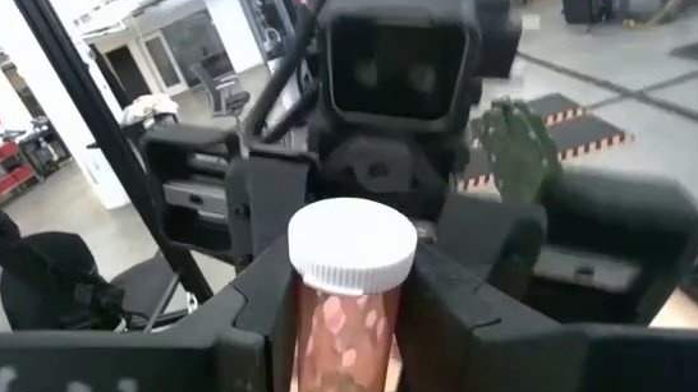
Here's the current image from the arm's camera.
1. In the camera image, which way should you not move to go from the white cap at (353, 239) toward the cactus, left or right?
left
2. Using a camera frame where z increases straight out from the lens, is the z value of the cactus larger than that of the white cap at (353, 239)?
yes
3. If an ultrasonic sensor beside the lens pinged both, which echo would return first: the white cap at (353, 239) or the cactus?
the white cap
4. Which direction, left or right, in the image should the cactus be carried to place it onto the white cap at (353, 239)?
left
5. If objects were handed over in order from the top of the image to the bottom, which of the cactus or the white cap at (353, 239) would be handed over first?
the cactus
